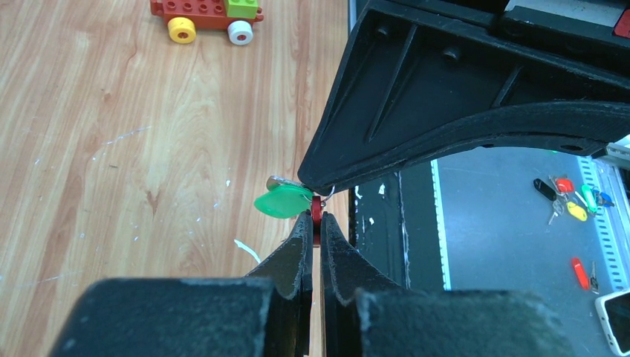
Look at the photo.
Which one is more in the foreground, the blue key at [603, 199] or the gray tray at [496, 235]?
The gray tray
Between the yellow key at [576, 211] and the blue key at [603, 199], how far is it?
3.6 inches
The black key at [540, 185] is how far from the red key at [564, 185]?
2.5 inches
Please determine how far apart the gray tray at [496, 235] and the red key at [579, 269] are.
6.7 inches
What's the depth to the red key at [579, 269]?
19.4 inches
